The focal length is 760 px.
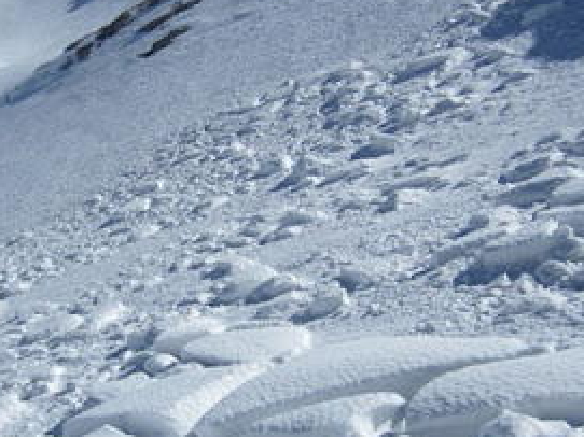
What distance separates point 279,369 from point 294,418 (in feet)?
2.47

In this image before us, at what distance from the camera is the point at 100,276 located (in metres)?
9.55

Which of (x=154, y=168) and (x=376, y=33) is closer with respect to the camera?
(x=154, y=168)

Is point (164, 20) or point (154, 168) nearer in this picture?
point (154, 168)

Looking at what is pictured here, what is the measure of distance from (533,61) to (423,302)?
303 inches

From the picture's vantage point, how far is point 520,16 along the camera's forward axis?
1477cm

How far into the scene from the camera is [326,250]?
8.27 m

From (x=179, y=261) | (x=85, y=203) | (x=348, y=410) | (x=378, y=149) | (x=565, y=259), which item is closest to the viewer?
(x=348, y=410)

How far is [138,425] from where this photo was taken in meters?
5.11

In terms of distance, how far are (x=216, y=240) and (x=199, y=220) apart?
1220mm

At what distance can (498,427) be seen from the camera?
13.6ft

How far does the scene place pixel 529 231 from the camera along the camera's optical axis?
6765 mm

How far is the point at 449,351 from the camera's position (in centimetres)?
499

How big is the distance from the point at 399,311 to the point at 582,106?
17.7 feet

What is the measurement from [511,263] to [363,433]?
8.57 feet

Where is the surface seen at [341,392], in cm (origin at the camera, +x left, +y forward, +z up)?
(-28, 485, -108)

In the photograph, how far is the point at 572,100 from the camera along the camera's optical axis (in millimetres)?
10943

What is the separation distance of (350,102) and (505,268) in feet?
25.4

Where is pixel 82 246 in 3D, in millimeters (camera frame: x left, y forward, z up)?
(3177, 11214, -430)

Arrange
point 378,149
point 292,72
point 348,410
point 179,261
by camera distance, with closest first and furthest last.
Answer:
point 348,410, point 179,261, point 378,149, point 292,72

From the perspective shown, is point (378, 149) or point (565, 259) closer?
point (565, 259)

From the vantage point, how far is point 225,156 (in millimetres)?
13558

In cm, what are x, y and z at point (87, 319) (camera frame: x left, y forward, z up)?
(222, 800, -110)
